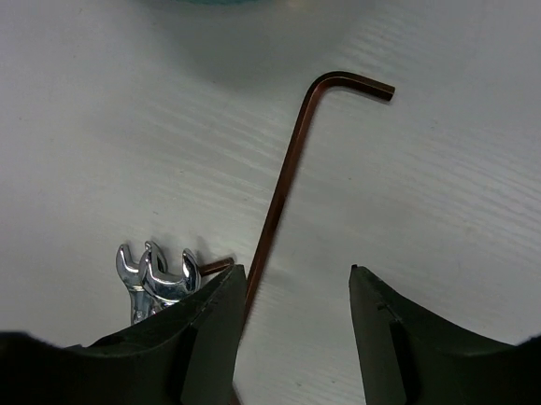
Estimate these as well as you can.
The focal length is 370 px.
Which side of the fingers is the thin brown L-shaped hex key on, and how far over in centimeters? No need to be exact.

2 right

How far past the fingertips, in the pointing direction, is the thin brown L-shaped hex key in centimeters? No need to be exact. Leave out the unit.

6

